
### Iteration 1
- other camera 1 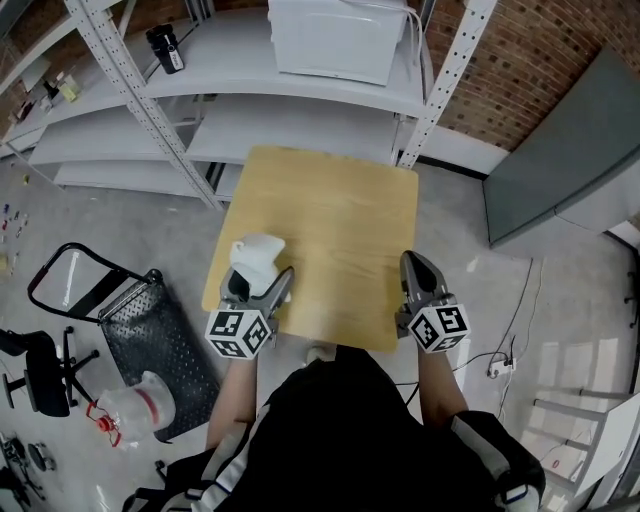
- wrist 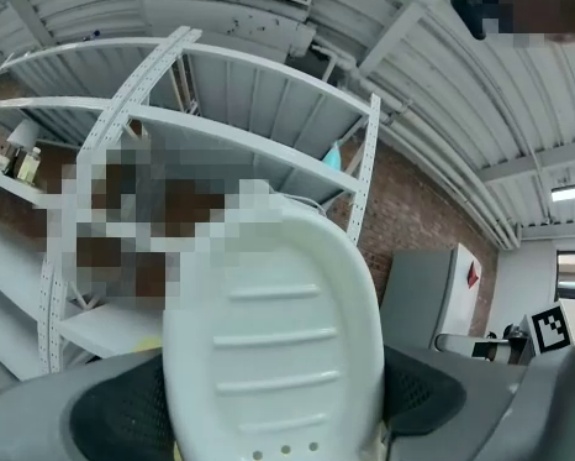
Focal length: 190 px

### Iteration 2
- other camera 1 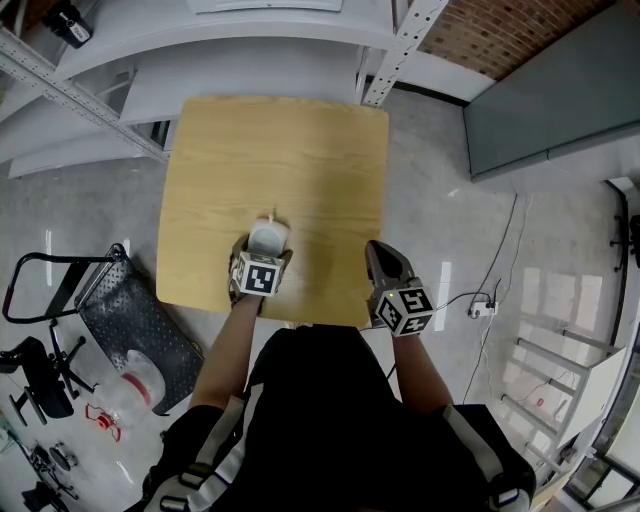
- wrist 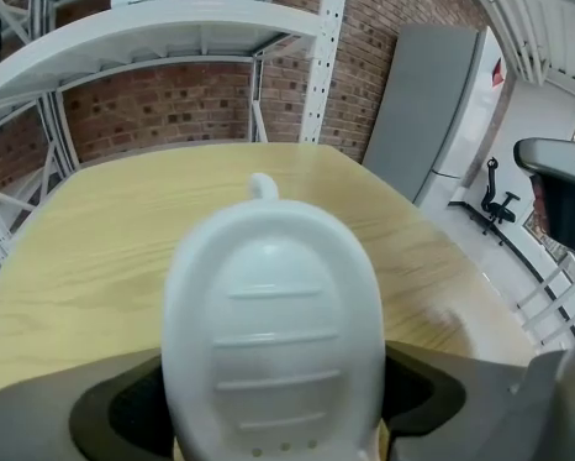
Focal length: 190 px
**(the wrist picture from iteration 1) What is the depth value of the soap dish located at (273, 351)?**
That's 6.6 cm.

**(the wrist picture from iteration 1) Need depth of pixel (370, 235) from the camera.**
Close to 146.1 cm.

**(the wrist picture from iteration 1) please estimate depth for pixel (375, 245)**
Around 146.5 cm.

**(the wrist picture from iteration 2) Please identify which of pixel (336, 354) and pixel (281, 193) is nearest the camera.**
The nearer one is pixel (336, 354).

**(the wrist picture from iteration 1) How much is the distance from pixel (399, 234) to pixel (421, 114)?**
My estimate is 121.9 cm.

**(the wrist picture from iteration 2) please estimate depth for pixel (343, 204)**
About 25.2 cm from the camera.

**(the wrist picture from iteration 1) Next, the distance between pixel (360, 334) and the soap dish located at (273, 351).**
I'd say 4.0 cm.

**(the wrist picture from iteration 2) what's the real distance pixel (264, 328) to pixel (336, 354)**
Roughly 3.7 cm in a straight line.

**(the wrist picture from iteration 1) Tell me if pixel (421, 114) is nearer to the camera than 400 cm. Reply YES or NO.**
YES

